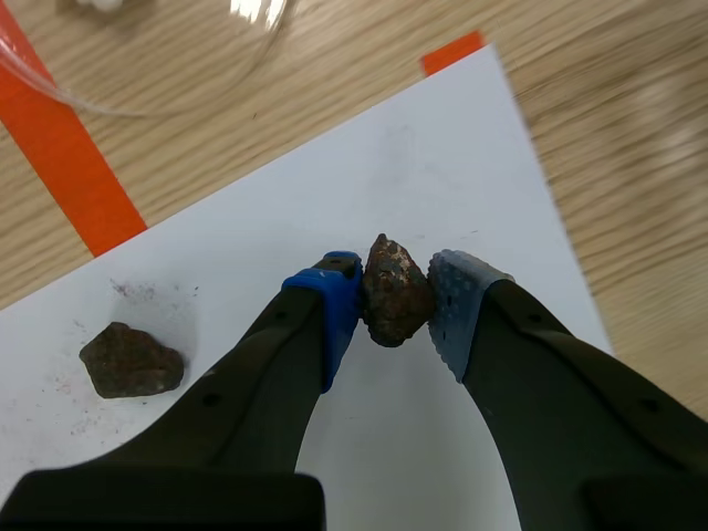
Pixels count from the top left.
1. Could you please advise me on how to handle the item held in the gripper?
Grip it firmly but gently.
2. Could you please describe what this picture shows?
A two-fingered gripper holds a rough brown rock above a white sheet on a wood-grain table, with another dark rock lying to the left and orange strips nearby.
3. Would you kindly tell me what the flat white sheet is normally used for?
Paper like this is normally used for writing, drawing or printing.
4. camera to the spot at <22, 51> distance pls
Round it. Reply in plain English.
From the viewpoint of this photo, the spot at <22, 51> is 5 in away.
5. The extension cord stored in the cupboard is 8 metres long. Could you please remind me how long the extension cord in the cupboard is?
8 metres
